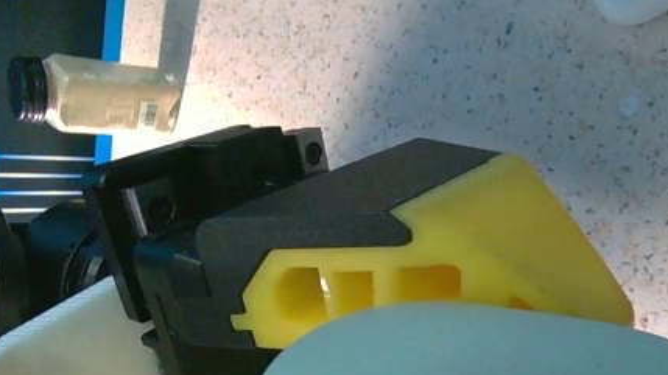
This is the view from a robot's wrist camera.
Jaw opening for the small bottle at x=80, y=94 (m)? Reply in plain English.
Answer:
0.050 m, roughly.
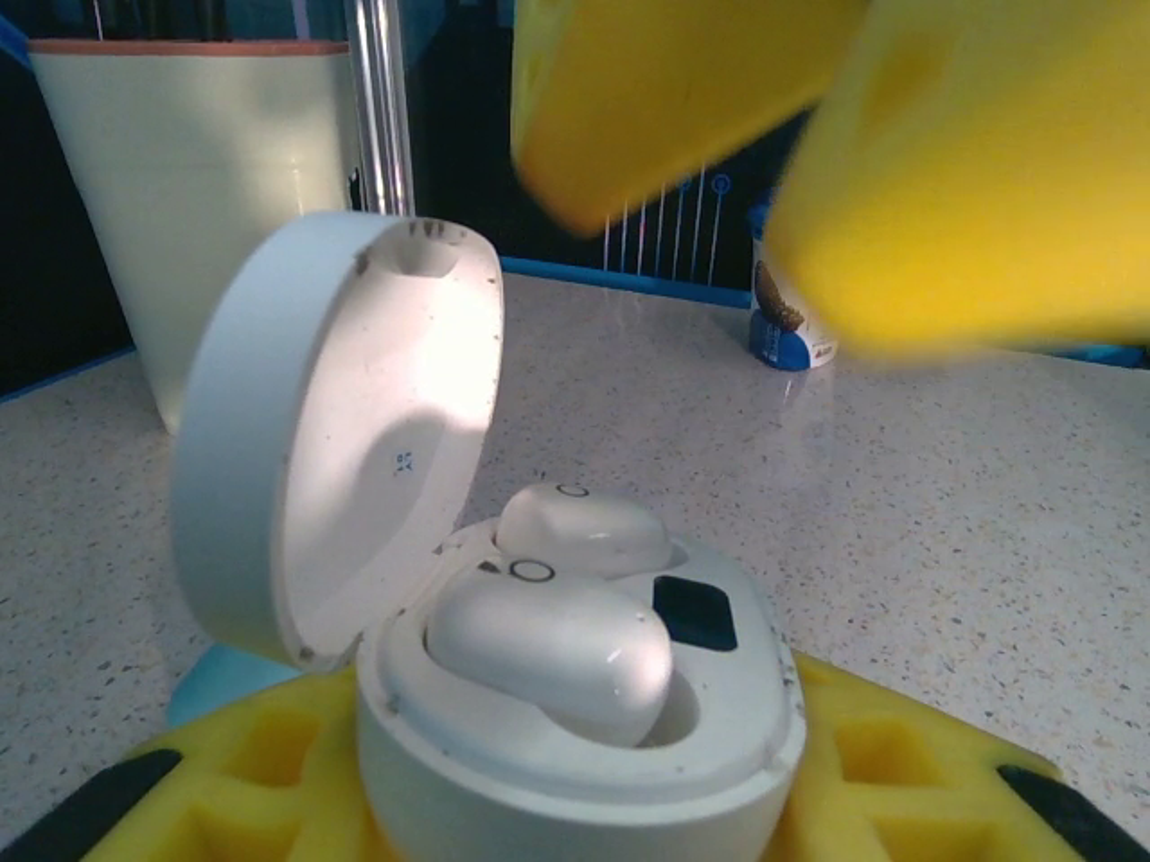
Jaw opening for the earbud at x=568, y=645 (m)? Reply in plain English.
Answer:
0.011 m, roughly.
